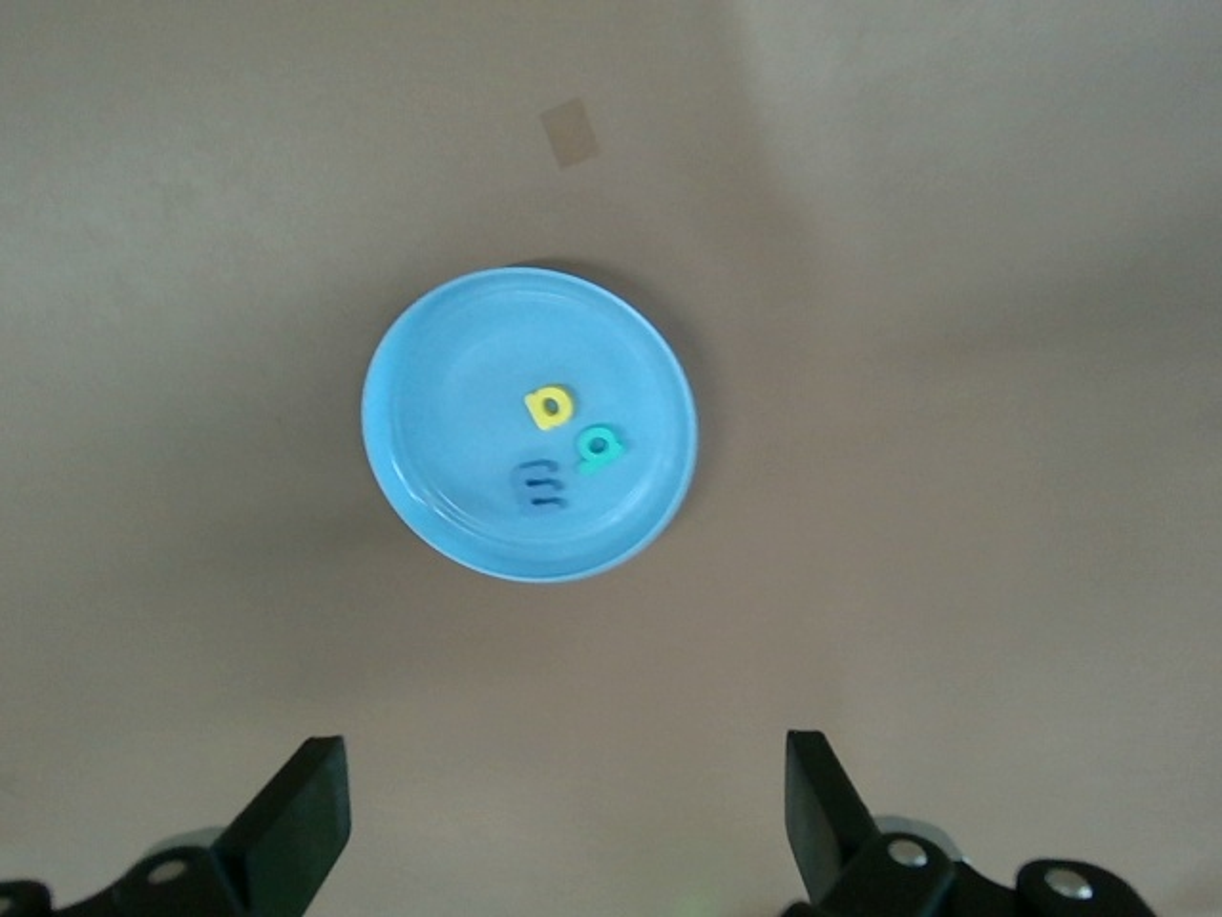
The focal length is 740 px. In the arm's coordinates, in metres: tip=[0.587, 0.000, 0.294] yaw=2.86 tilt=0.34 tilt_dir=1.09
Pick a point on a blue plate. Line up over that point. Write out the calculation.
Blue plate: pixel (527, 411)
Spot straight below the gripper: (632, 363)
Error right in the picture: about -0.065 m
Error up in the picture: about -0.031 m
Picture right, in the arm's axes = (cos(yaw), sin(yaw)) = (cos(2.86), sin(2.86)) = (-0.961, 0.278)
Picture up, in the arm's axes = (-sin(yaw), cos(yaw)) = (-0.278, -0.961)
Move = error right * picture right + error up * picture up = -0.065 * (-0.961, 0.278) + (-0.031) * (-0.278, -0.961) = (0.071, 0.012) m
New position = tip + move = (0.587, 0.000) + (0.071, 0.012) = (0.658, 0.012) m
Distance to move = sqrt(0.071^2 + 0.012^2) = 0.072 m
Lined up before the move (within 0.02 m)? 0.072 >= 0.02, so no
